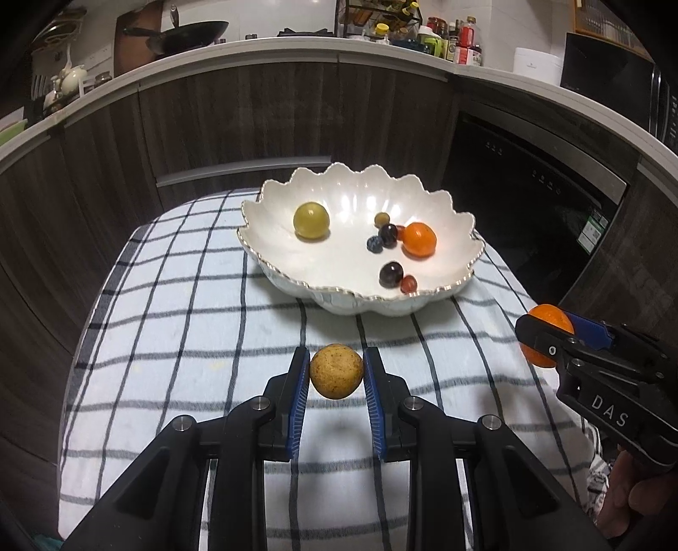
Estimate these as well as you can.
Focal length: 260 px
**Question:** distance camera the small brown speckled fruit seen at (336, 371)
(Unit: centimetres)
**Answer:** About 10.7 centimetres from the camera.

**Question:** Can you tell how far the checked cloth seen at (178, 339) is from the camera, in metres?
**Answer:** That's 0.226 metres.

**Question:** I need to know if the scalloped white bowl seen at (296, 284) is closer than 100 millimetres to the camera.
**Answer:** no

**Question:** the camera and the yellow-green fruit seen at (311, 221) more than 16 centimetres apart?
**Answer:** yes

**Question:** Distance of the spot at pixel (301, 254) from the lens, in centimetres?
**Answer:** It's about 31.8 centimetres away.

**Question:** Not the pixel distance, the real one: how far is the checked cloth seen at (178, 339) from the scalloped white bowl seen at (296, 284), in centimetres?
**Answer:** Best guess: 14.0 centimetres.

